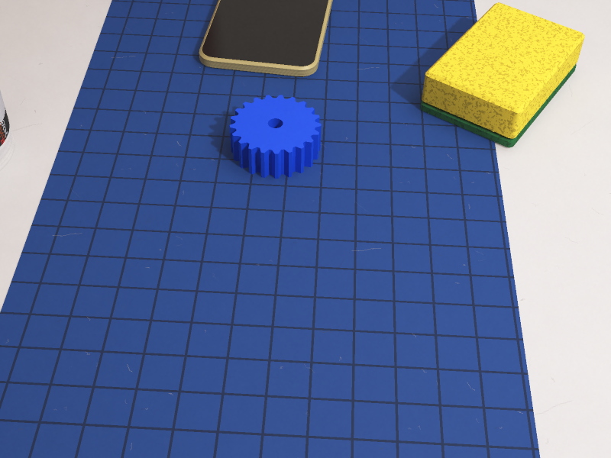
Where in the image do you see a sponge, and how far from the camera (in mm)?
(502, 73), 534 mm

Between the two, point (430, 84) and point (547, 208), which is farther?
point (430, 84)

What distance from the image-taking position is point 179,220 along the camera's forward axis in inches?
19.12

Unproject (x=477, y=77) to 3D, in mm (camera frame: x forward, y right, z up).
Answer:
(531, 101, 89)

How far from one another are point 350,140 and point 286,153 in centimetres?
5.2

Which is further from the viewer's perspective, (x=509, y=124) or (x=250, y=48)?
(x=250, y=48)

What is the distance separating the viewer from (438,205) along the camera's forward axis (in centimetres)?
49.8

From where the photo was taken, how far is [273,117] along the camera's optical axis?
51.8 cm

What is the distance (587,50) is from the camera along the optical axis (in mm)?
602

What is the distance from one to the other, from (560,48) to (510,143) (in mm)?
75

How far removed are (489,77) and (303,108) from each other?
0.365 ft

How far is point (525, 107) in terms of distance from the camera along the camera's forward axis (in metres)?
0.515

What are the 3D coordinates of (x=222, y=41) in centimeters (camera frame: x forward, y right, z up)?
(58.6, -5.4, 12.2)

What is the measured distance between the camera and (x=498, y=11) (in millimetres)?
579

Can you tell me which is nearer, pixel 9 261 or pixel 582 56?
pixel 9 261

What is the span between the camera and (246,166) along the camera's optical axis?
20.26 inches

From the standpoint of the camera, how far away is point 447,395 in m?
0.413

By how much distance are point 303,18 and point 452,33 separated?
0.333ft
